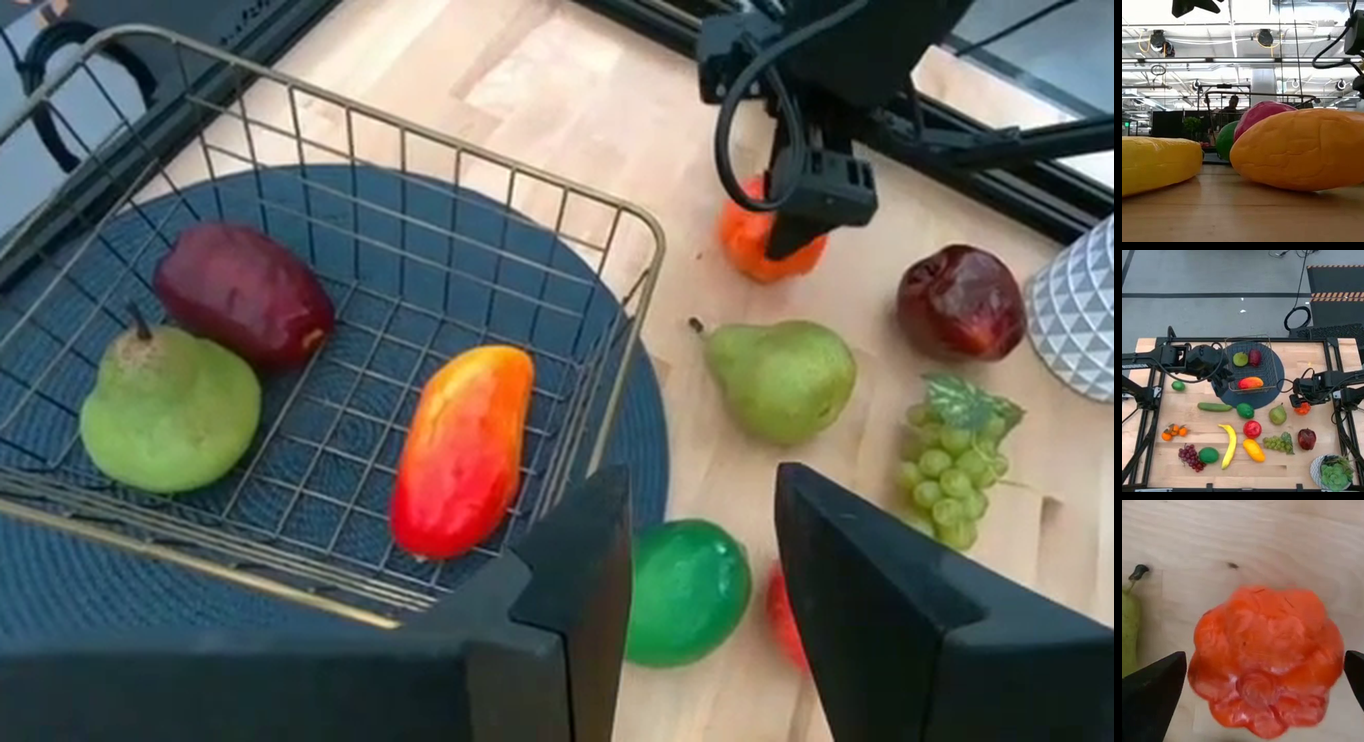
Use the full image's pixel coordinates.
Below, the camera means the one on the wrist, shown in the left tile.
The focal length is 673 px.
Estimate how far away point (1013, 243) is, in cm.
57.7
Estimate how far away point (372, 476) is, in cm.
37.3
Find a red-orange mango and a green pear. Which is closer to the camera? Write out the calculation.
Red-orange mango: at (465, 446), depth: about 33.3 cm
Green pear: at (171, 410), depth: about 30.0 cm
Comparison: 30.0 < 33.3
Closer: green pear
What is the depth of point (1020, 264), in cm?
56.9
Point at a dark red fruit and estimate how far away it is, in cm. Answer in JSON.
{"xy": [244, 291], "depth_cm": 34.1}
